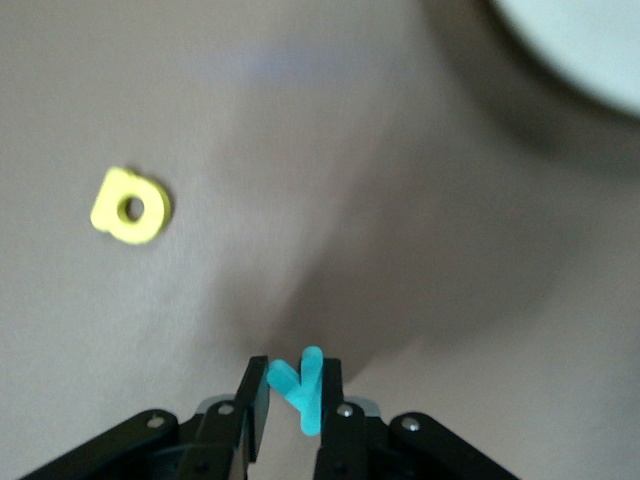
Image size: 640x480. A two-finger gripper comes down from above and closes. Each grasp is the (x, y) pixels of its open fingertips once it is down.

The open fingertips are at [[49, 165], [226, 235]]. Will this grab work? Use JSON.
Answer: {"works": true}

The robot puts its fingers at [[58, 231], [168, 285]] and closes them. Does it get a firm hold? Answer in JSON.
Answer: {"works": false, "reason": "misses"}

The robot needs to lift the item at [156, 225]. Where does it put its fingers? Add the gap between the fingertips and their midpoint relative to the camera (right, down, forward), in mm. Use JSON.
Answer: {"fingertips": [[80, 179], [192, 235]], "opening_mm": 48, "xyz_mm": [-73, -13, 152]}

